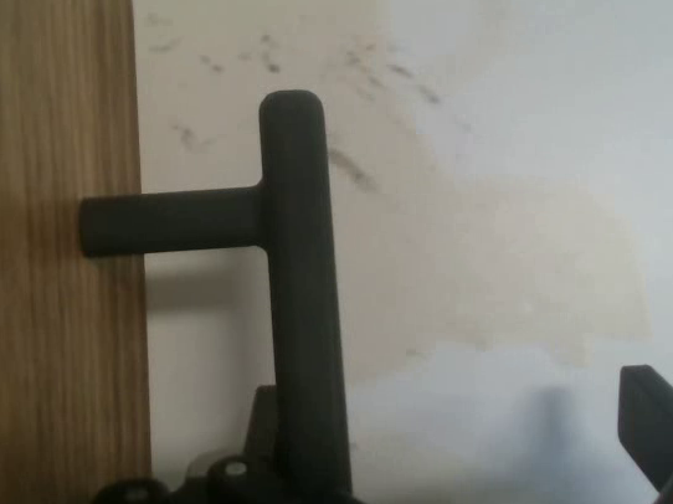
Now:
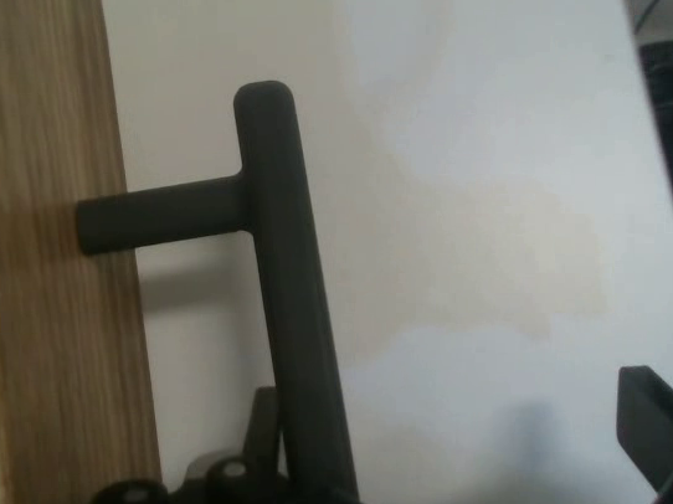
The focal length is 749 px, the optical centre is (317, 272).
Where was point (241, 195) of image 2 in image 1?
moved
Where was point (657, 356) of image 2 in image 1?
out of view
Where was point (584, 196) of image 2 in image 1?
out of view
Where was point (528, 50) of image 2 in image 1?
out of view
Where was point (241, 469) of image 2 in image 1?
on the gripper
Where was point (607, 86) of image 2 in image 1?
out of view
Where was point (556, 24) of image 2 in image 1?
out of view
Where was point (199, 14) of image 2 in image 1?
out of view
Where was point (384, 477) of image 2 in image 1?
out of view
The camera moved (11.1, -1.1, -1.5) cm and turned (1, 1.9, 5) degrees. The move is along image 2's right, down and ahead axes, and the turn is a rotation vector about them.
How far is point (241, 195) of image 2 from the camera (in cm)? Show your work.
Match in image 1: it moved, so can't triangulate
Depth by eye ≈ 15.9 cm
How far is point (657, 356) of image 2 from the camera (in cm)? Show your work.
Match in image 1: out of view, so can't triangulate
Depth by eye ≈ 24.0 cm
